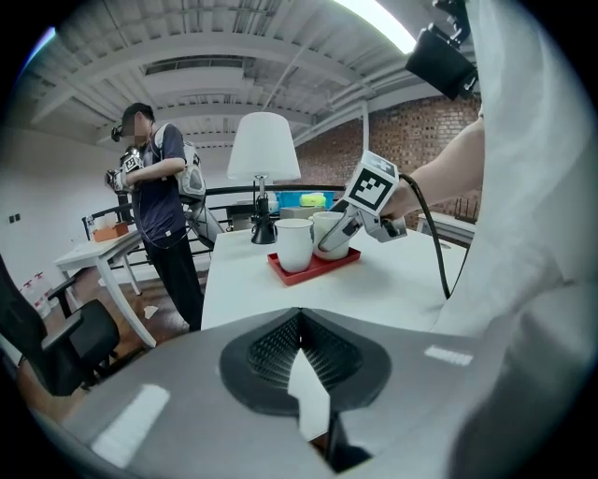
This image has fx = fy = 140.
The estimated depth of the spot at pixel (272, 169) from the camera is 31.9 cm.
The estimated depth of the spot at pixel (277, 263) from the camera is 30.5 cm.
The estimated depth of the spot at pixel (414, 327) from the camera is 13.7 cm.
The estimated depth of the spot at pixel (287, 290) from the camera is 22.7 cm.
